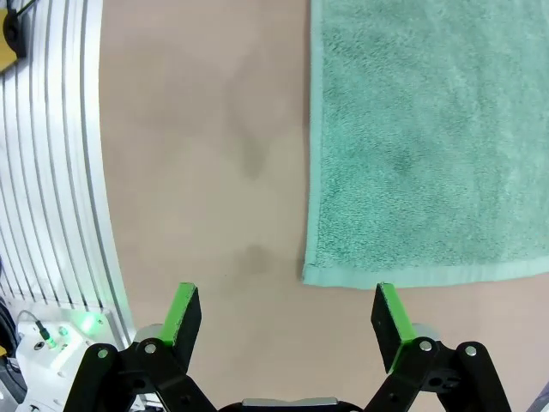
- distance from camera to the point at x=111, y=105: 18 centimetres
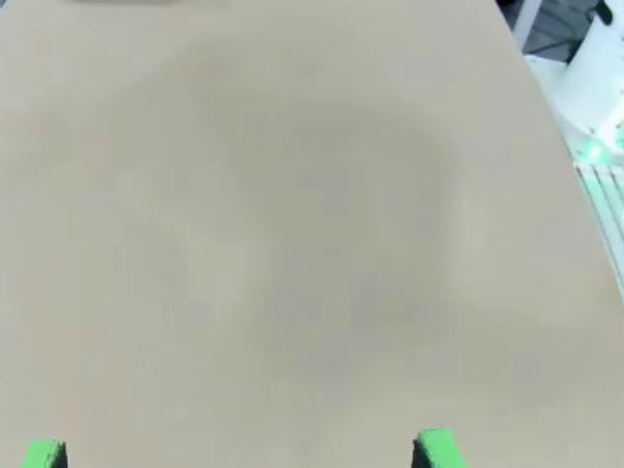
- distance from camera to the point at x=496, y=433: 37 centimetres
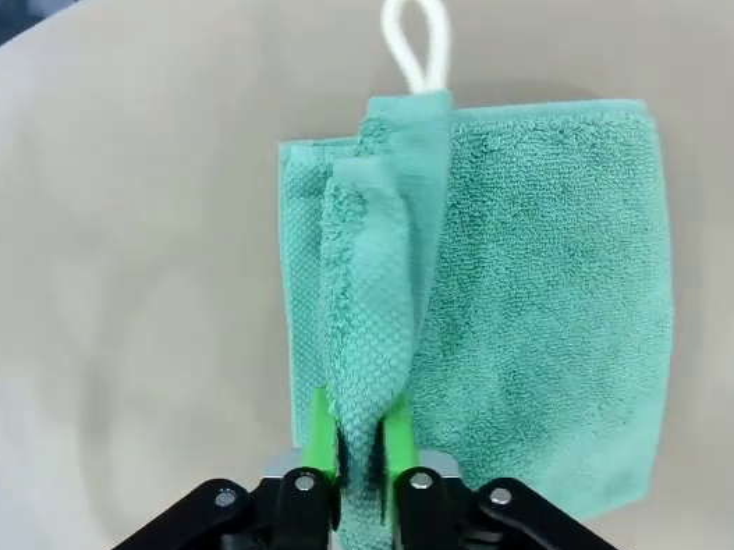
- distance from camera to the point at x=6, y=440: 30 centimetres
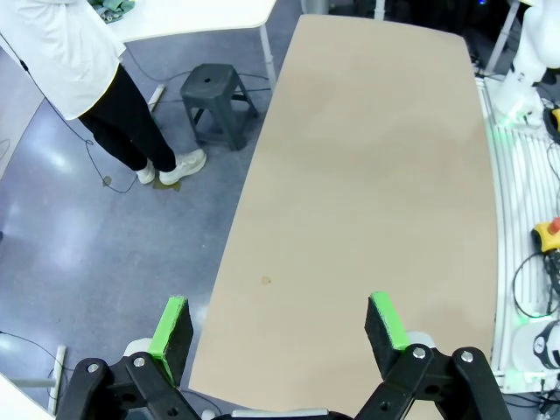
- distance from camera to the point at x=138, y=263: 167 centimetres
